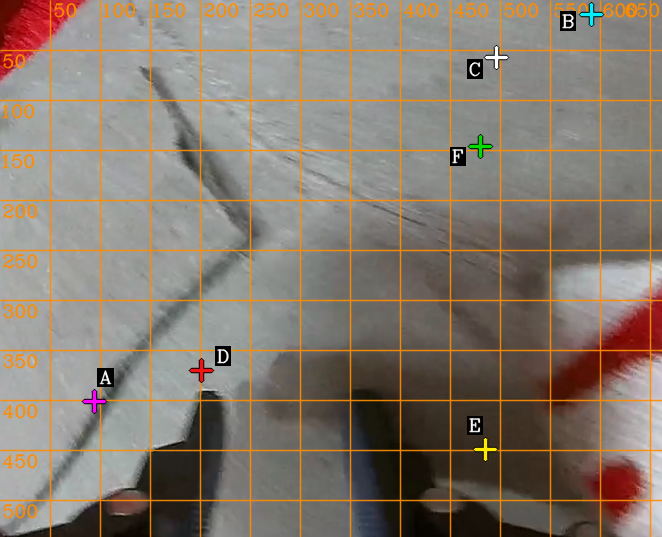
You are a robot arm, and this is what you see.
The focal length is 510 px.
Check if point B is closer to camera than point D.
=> Yes.
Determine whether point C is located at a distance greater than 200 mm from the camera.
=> No.
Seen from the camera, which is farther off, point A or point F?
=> point A
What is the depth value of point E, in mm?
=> 130
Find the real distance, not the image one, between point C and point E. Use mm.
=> 113
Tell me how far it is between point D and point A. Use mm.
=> 65
